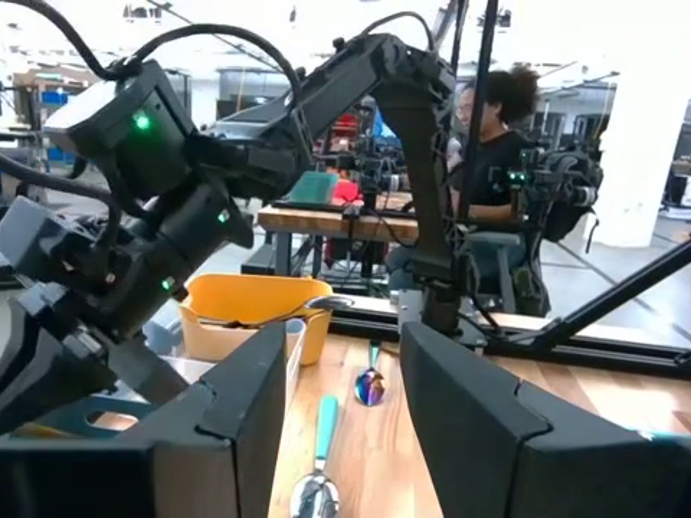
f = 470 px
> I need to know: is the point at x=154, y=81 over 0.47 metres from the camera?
no
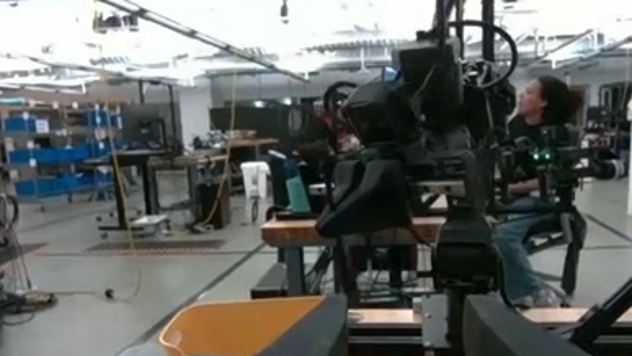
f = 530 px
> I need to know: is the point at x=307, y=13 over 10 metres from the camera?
no
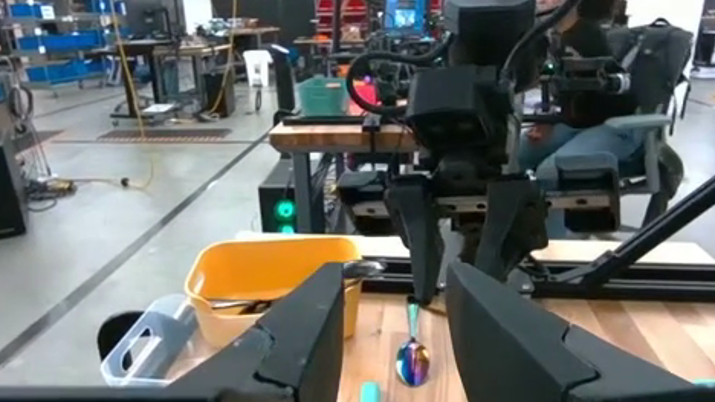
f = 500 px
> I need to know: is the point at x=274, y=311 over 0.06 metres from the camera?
yes
